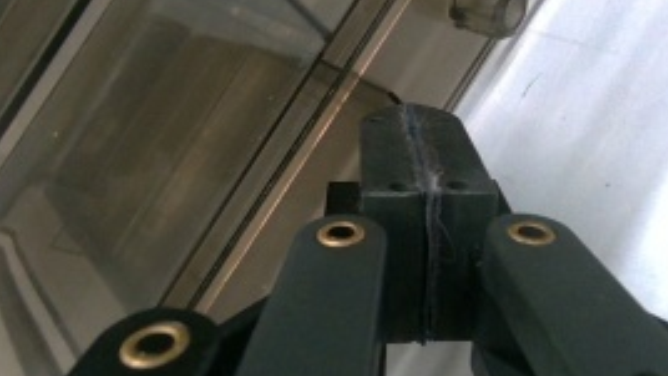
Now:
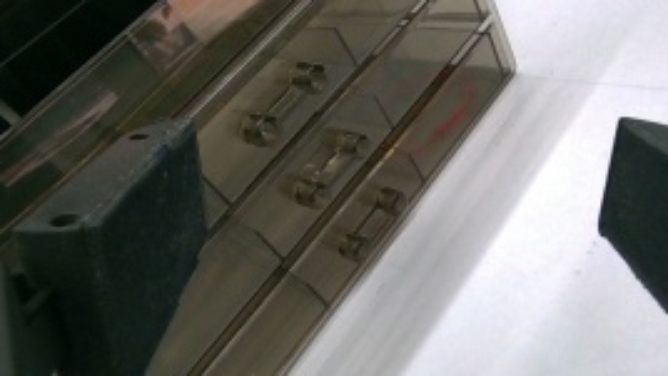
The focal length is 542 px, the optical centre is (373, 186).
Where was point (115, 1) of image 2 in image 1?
out of view
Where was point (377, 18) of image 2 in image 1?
out of view
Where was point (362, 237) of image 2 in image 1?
out of view
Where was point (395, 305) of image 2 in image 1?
[577, 123]
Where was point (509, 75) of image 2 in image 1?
out of view
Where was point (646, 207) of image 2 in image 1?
on the gripper
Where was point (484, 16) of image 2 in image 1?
out of view
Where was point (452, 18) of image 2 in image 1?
out of view
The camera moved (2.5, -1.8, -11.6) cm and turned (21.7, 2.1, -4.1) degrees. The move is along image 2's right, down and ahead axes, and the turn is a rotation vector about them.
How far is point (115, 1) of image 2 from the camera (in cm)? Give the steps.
Match in image 1: out of view, so can't triangulate
Depth ≈ 147.1 cm
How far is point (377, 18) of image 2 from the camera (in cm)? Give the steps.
Match in image 1: out of view, so can't triangulate
Depth ≈ 20.8 cm
